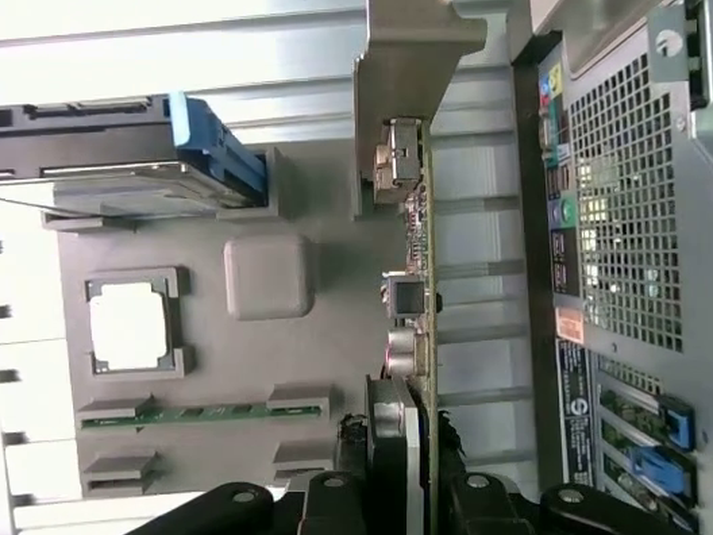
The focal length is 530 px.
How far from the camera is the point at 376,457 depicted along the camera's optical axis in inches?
4.73

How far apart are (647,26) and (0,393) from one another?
398mm

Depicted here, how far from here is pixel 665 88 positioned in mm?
185

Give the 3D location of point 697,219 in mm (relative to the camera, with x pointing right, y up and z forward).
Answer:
(113, 16, 173)

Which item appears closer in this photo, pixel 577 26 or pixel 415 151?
pixel 415 151

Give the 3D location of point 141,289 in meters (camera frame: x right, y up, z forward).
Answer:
(-0.125, -0.013, 0.310)

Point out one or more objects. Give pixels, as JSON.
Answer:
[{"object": "gpu", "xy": [413, 262]}]

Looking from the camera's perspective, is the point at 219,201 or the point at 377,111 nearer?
the point at 377,111

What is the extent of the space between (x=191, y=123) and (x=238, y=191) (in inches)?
3.06

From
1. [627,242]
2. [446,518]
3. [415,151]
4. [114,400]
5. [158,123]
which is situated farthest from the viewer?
[114,400]

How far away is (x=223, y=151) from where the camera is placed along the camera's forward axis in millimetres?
202

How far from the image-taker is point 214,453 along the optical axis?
32.5cm

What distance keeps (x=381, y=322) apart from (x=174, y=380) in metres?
0.13

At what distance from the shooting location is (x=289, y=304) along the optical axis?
184 millimetres

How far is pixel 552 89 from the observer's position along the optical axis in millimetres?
288

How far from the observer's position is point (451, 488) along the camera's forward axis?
0.350 ft

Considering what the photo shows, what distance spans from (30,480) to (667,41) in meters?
0.41

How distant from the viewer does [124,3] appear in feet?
1.08
